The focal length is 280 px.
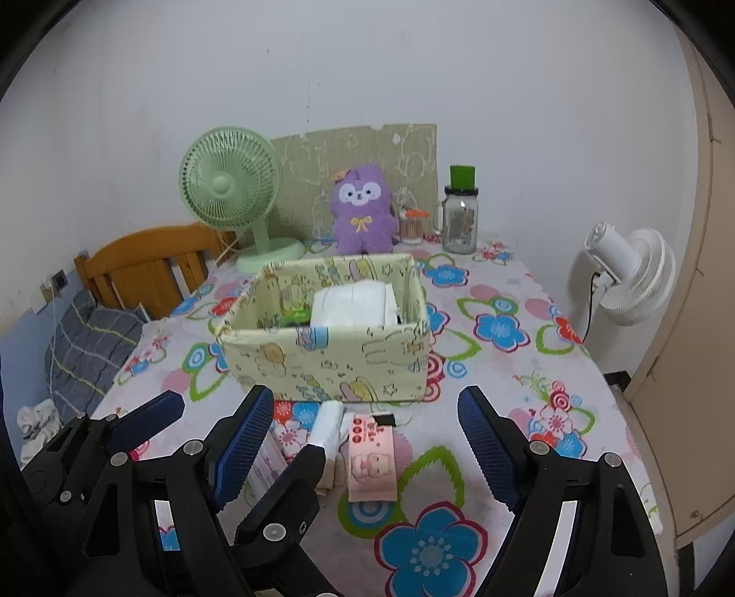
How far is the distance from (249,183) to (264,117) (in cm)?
27.4

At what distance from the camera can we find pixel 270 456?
0.23 m

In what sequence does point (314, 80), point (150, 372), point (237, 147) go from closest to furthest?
point (150, 372) → point (237, 147) → point (314, 80)

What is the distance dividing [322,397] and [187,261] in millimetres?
754

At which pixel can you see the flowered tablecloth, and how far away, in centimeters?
(505, 331), 35.3 centimeters

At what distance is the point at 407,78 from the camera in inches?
18.72

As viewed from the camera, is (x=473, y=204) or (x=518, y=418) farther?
(x=473, y=204)

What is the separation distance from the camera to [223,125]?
1.803ft

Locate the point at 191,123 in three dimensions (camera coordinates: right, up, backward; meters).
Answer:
(-0.480, 0.529, -0.537)

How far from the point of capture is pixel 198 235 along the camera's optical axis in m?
0.70

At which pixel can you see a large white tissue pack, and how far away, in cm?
[353, 301], 28.7 cm

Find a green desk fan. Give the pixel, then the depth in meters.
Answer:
[229,188], 0.439 meters

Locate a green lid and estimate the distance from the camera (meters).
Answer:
[462, 177], 0.484 meters

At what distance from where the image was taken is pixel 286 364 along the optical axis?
248 millimetres

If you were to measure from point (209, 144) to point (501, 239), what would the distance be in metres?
0.72

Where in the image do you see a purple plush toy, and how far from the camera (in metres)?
(362, 211), 0.563 metres

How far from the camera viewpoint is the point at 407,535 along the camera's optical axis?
167mm

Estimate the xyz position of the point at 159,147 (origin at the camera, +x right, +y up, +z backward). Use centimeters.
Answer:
(-61.6, 50.2, -56.6)

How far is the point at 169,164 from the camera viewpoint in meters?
0.60

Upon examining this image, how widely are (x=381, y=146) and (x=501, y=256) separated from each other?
14.67 inches

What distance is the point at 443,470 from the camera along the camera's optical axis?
0.21m

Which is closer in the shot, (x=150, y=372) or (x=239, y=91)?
(x=150, y=372)
